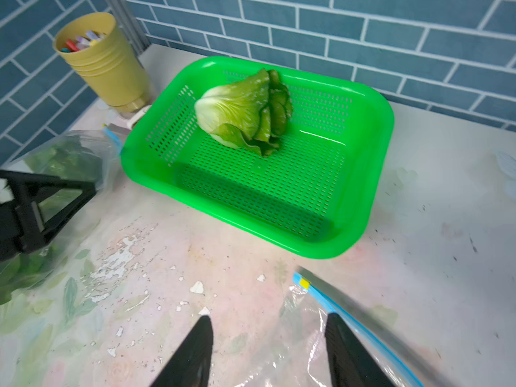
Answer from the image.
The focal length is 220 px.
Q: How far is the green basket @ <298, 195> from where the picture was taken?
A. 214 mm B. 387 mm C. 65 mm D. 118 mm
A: B
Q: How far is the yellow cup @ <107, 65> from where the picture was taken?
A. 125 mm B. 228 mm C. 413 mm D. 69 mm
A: C
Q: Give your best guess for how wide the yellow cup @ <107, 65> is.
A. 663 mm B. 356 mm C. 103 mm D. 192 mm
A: C
